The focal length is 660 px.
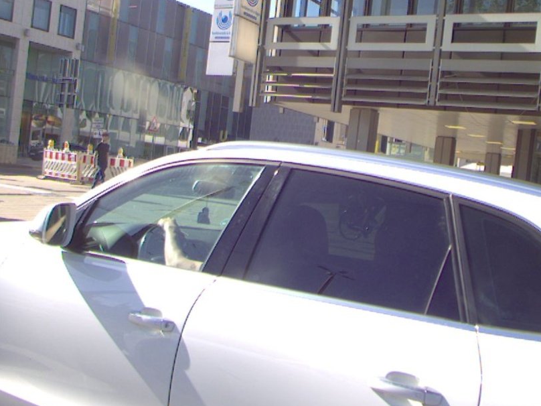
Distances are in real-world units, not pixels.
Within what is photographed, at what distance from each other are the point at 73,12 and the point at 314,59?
4584 cm

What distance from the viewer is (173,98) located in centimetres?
7268

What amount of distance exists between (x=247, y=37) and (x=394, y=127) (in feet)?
25.7

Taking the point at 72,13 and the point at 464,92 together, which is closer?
the point at 464,92

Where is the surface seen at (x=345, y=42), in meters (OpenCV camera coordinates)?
(1.89, -3.89, 16.46)

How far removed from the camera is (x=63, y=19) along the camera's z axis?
5702 centimetres

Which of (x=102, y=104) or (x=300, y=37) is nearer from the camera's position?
(x=300, y=37)

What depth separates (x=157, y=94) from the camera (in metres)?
70.6

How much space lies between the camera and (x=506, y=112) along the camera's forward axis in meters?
15.4

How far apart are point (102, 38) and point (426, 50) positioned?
54098 mm

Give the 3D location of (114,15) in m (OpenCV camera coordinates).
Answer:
(-15.21, -17.56, 64.44)

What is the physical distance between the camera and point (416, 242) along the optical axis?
3.09 meters

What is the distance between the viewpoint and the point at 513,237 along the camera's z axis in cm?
196

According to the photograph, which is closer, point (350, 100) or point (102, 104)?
point (350, 100)

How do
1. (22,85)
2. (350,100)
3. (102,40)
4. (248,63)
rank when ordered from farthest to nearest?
1. (102,40)
2. (22,85)
3. (248,63)
4. (350,100)

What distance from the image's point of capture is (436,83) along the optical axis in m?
15.3

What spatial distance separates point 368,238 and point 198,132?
75279 mm

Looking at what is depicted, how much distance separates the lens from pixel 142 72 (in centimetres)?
6863

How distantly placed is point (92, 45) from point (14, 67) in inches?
424

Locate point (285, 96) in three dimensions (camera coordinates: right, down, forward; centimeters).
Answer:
(41, -271, 1738)

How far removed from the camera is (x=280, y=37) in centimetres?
1873

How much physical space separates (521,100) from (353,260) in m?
14.1

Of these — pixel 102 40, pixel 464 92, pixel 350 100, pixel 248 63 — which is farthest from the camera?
pixel 102 40
